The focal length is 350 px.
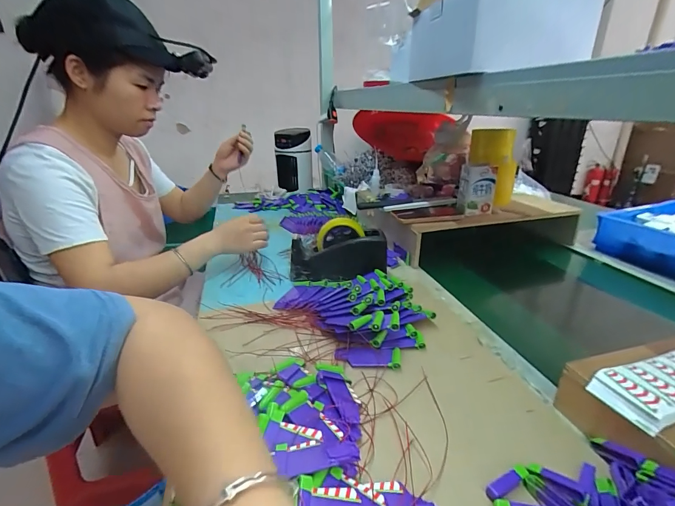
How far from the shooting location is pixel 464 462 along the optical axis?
0.327 m

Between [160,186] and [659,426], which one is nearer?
[659,426]

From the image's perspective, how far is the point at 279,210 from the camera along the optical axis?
1071mm

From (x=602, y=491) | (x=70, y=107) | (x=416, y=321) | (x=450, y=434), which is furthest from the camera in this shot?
(x=70, y=107)

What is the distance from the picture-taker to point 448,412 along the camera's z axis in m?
0.383

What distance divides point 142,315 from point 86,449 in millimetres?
1241

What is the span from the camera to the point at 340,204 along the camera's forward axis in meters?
1.095

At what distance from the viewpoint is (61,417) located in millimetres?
212

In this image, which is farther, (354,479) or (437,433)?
(437,433)

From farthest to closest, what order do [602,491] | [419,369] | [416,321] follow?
[416,321] > [419,369] > [602,491]

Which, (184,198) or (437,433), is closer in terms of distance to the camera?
(437,433)

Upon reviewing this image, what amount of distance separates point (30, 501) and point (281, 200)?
3.173 feet

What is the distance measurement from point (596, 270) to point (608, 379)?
0.546 metres

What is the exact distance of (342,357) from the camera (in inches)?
18.53

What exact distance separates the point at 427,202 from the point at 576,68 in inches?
18.12

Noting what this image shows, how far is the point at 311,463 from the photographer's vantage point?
28.4 centimetres

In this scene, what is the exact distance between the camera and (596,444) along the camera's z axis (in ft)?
1.118

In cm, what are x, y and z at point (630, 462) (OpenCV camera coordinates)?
(26.7, 19.1, 31.4)

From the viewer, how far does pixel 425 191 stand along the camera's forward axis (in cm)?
90.6

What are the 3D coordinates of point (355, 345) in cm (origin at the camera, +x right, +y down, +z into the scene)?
(2.5, 12.9, 48.2)

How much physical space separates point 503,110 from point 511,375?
1.144 feet

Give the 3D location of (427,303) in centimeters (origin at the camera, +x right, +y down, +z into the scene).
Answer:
(16.1, 9.0, 62.1)

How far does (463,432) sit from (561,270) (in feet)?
1.947
